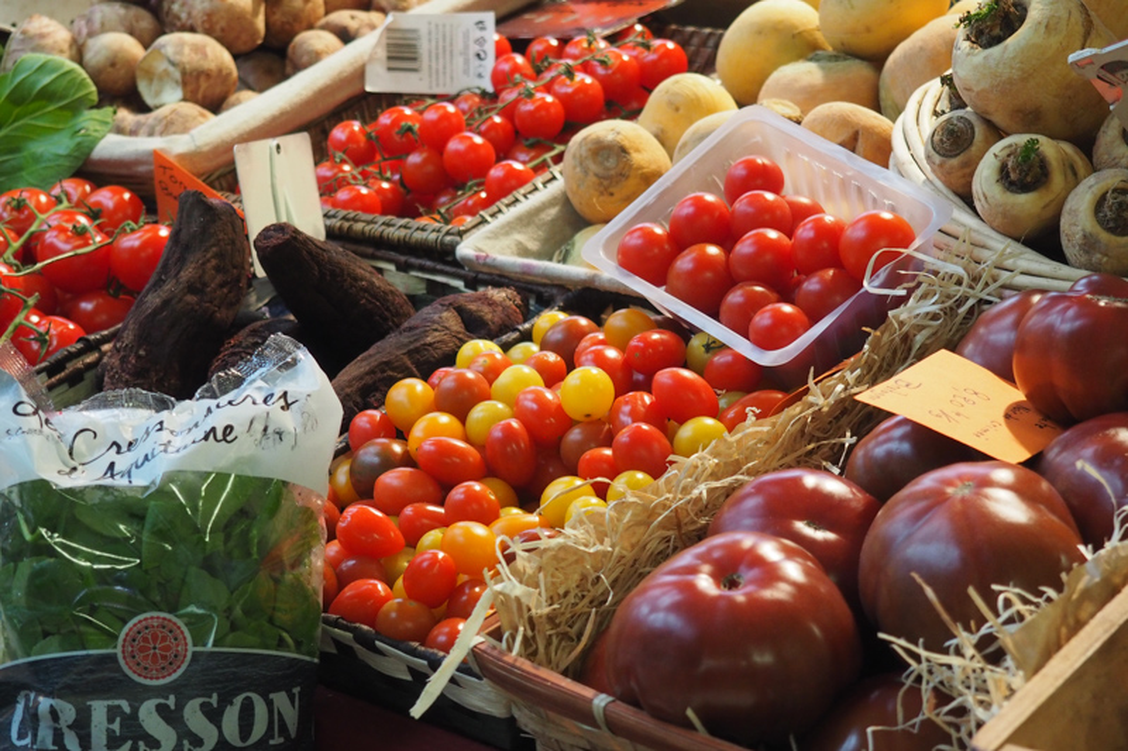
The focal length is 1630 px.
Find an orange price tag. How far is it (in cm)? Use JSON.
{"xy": [966, 406], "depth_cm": 72.5}
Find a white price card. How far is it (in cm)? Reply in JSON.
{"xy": [279, 186], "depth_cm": 112.2}
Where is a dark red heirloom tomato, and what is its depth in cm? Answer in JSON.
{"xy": [733, 640], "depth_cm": 61.3}
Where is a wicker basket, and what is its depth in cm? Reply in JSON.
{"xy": [505, 207], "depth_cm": 117.8}
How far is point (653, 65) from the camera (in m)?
1.386
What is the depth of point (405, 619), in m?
0.779
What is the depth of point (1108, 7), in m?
0.844
